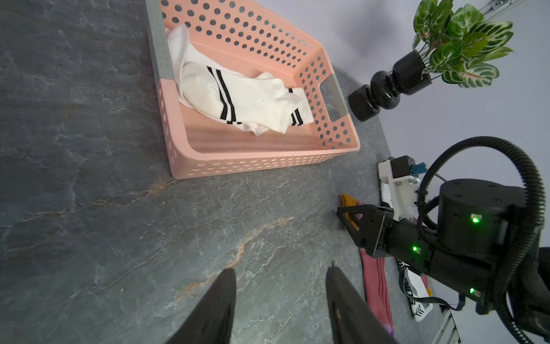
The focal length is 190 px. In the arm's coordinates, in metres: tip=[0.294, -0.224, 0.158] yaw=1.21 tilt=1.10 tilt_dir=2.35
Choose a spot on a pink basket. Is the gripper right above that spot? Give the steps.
Pink basket: at (258, 43)
Where the gripper would land: (188, 277)
Gap right in the image ≈ 0.034 m
Gap up in the image ≈ 0.324 m
Image right, in the arm's axes = (cos(yaw), sin(yaw)) = (cos(1.21), sin(1.21)) = (0.353, 0.936)
Image up, in the arm's axes = (-sin(yaw), cos(yaw)) = (-0.936, 0.353)
Move = gap right * image right + gap up * image up = 0.034 * (0.353, 0.936) + 0.324 * (-0.936, 0.353) = (-0.291, 0.146) m
Target = tip + move = (0.294, -0.224) + (-0.291, 0.146) = (0.003, -0.078) m
Length of the move = sqrt((-0.291)^2 + 0.146^2) = 0.326 m
Lined up (within 0.02 m)? 0.326 >= 0.02, so no
